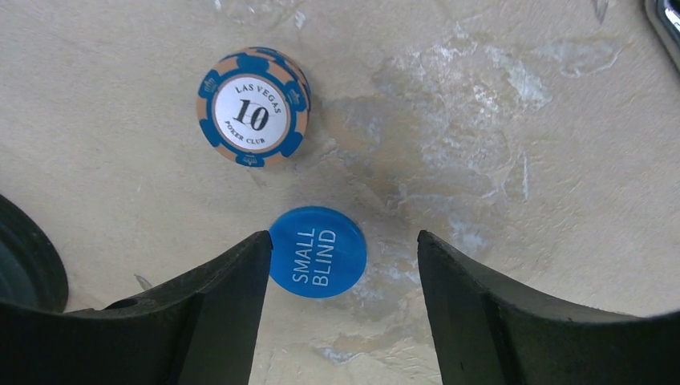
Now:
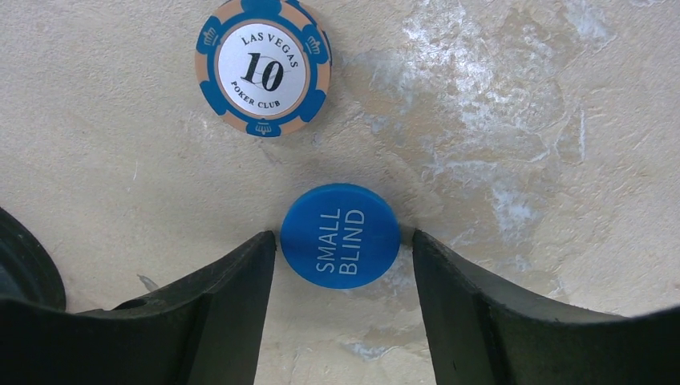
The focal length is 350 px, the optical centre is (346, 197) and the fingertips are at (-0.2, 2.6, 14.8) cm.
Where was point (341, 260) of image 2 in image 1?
[314, 272]
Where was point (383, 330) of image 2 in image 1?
[351, 337]
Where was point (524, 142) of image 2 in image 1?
[475, 181]
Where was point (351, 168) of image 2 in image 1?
[326, 193]
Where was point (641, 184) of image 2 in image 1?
[577, 222]
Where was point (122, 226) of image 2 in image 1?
[124, 231]
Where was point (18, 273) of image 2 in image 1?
[29, 267]
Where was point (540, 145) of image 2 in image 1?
[490, 184]
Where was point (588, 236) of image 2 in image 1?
[533, 264]
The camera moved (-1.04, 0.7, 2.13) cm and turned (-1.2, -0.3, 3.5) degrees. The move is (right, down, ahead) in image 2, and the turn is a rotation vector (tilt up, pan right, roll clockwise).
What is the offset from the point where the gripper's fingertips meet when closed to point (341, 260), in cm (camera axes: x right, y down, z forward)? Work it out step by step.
In image 1: (314, 272)
Lens distortion: small
Corrected for the turn = (314, 272) rotated by (1.2, 0.3, -3.5) degrees = (320, 266)
Parallax in x = 320 - 341 = -21 px
Pixels from centre = 320 - 346 = -26 px
Depth = (focal length * move right - pixels from centre * move ahead) / parallax = (350 * (-1.04) - (-26) * 2.13) / (-21) = (-364 - (-55.38)) / (-21) = -308.62 / (-21) = 14.7 cm
Right of the camera = (x - centre x) * depth / focal length = (341 - 346) * 14.7 / 350 = -0.2 cm
Down from the camera = (y - centre y) * depth / focal length = (260 - 197) * 14.7 / 350 = 2.6 cm
Offset = (right, down, depth) - fingertips = (-0.2, 2.6, 14.7) - (-0.2, 2.6, 14.8) = (0.0, 0.0, -0.1) cm
Between the fingers? yes
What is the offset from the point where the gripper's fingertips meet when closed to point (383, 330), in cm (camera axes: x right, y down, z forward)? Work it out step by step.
In image 1: (351, 337)
Lens distortion: small
Corrected for the turn = (351, 337) rotated by (1.2, 0.3, -3.5) degrees = (361, 328)
Parallax in x = 361 - 383 = -22 px
Pixels from centre = 361 - 346 = 15 px
Depth = (focal length * move right - pixels from centre * move ahead) / parallax = (350 * (-1.04) - 15 * 2.13) / (-22) = (-364 - 31.95) / (-22) = -395.95 / (-22) = 18.0 cm
Right of the camera = (x - centre x) * depth / focal length = (383 - 346) * 18.0 / 350 = 1.9 cm
Down from the camera = (y - centre y) * depth / focal length = (330 - 197) * 18.0 / 350 = 6.8 cm
Offset = (right, down, depth) - fingertips = (1.9, 6.8, 18.0) - (-0.2, 2.6, 14.8) = (2.1, 4.2, 3.2) cm
Between the fingers? no
